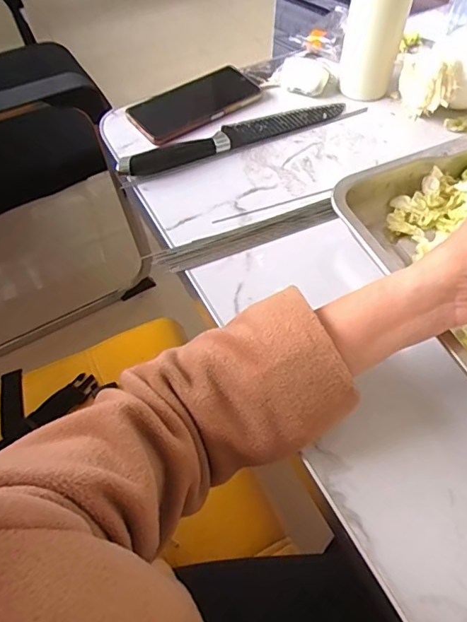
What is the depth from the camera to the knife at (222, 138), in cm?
57.3
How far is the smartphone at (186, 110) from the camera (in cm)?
61.0
